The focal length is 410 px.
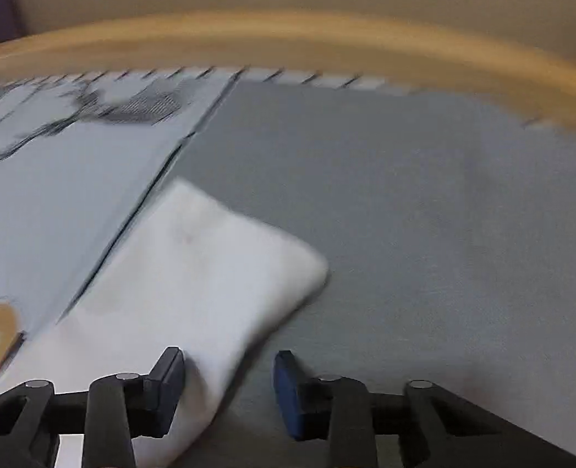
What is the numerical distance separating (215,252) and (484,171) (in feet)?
0.568

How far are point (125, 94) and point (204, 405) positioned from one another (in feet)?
0.991

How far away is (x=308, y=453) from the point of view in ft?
0.429

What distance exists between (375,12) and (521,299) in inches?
26.59

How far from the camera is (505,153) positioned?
0.252 metres

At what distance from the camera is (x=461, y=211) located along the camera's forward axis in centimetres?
21.6

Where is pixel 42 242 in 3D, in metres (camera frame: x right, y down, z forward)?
(-0.149, 0.003, 0.220)

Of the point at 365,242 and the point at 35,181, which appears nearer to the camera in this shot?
the point at 365,242

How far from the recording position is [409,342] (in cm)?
16.4

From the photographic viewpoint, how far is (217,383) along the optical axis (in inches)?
5.93

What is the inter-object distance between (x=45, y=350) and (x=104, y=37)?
1.198ft

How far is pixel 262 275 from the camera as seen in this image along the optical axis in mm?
183

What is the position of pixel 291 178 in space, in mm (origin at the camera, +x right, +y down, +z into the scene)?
(3, -33, 241)

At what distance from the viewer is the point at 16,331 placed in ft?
0.577

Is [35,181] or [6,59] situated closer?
[35,181]

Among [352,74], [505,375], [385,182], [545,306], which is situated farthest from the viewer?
[352,74]

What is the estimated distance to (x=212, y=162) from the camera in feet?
0.845

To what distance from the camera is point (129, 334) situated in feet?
0.553

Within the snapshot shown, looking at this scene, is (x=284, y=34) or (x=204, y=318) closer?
(x=204, y=318)

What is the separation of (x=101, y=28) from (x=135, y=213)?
303mm

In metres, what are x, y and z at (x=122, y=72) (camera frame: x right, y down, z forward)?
(-0.166, -0.171, 0.380)

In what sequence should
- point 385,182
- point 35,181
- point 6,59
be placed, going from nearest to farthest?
point 385,182 → point 35,181 → point 6,59

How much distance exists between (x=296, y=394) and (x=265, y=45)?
33.4cm
